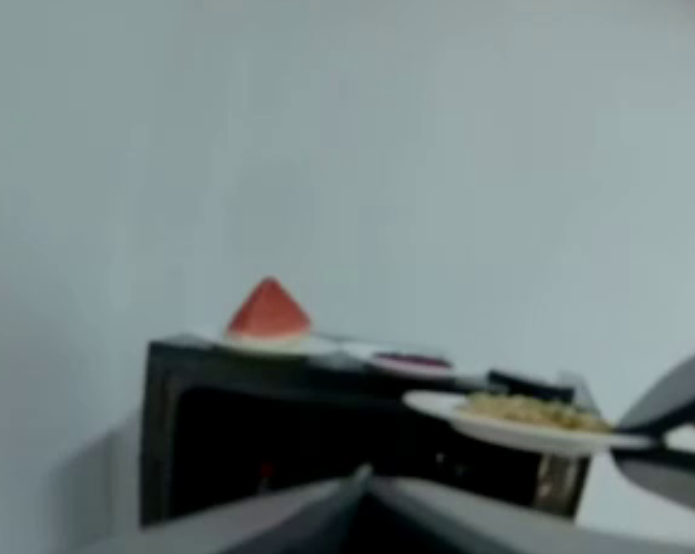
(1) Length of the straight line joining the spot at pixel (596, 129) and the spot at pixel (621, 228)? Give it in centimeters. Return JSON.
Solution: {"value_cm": 26}
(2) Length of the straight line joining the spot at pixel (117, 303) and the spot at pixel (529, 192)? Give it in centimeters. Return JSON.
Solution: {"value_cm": 90}
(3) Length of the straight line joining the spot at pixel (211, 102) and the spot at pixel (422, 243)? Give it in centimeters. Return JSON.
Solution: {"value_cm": 53}
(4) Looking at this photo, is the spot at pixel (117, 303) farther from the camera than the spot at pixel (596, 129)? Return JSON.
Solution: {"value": false}
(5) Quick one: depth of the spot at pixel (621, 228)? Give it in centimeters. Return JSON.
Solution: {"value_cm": 75}
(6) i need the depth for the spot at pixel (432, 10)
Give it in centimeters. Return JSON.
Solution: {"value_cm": 78}
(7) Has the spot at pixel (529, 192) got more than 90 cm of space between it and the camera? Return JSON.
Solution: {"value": false}
